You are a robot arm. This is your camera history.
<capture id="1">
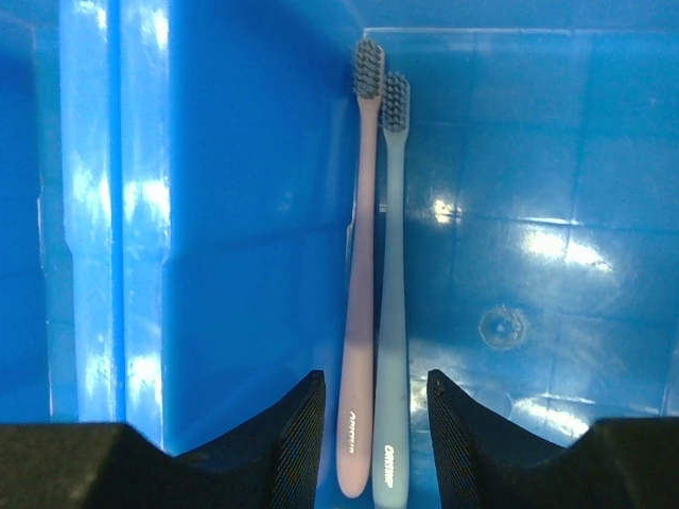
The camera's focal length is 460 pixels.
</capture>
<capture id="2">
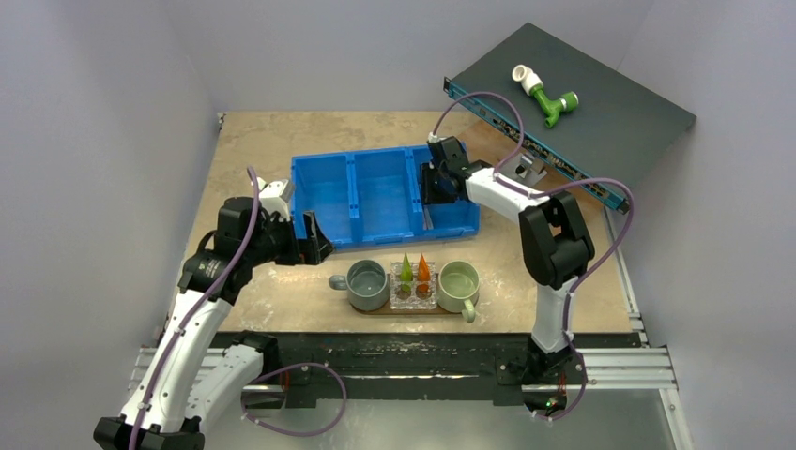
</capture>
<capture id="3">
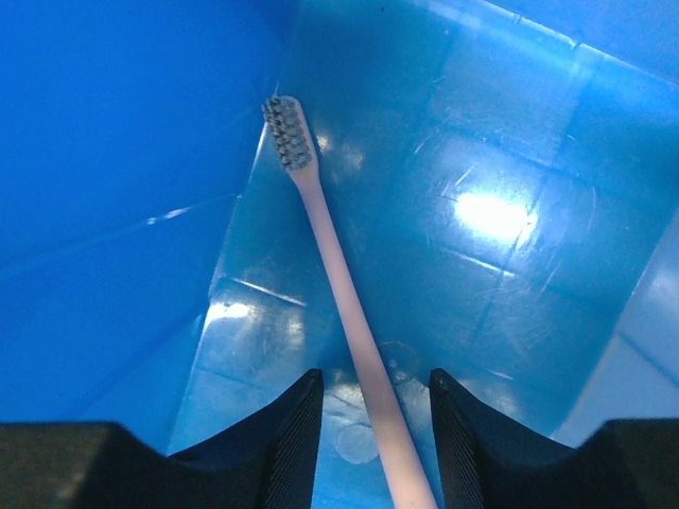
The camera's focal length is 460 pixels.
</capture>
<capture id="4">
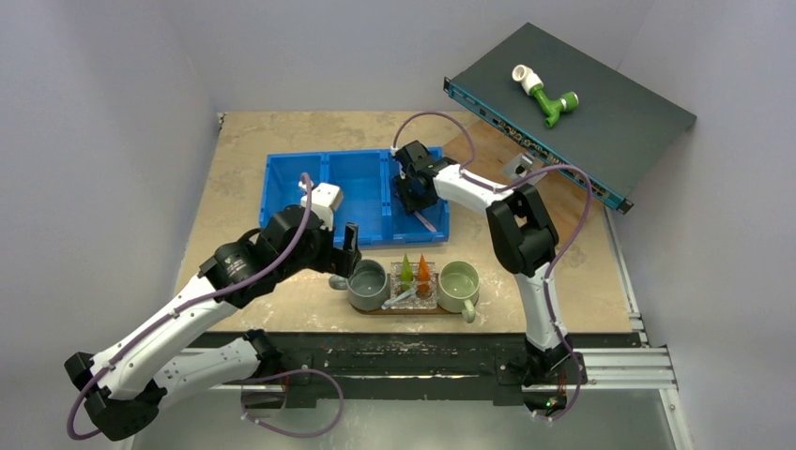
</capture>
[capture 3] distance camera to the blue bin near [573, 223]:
5.3 inches
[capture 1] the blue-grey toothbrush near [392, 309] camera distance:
6.8 inches
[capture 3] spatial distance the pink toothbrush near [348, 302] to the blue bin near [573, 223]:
2.9 inches
